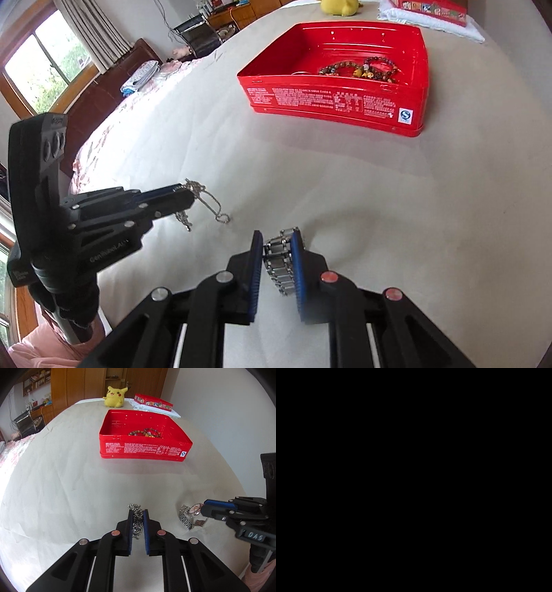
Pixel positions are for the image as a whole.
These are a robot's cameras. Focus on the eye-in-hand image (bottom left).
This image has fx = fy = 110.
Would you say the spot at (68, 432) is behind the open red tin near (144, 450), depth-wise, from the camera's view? yep
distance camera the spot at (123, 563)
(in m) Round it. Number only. 0.13
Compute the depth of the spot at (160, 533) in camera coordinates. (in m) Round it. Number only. 0.08
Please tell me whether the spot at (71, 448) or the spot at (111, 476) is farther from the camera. spot at (71, 448)
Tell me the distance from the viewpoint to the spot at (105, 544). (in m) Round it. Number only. 0.06
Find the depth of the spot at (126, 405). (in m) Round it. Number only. 0.60
